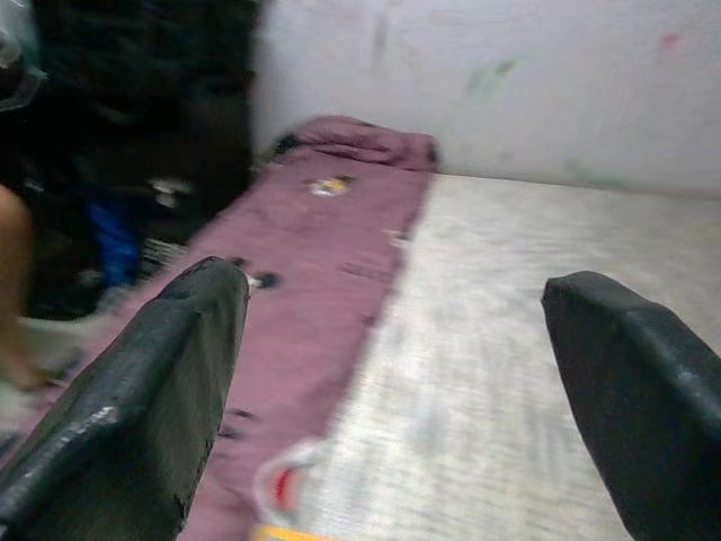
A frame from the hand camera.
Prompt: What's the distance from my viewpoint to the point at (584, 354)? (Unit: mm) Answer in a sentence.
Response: The point at (584, 354) is at a depth of 87 millimetres.

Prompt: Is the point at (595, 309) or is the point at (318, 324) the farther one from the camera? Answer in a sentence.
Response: In terms of distance to the camera, between the point at (595, 309) and the point at (318, 324) the larger belongs to the point at (318, 324).

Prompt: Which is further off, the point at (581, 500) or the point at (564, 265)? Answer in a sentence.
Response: Of the point at (581, 500) and the point at (564, 265), the one sitting further away is the point at (564, 265).

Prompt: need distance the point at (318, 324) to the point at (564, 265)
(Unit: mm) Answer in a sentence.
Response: The distance from the point at (318, 324) to the point at (564, 265) is 522 millimetres.

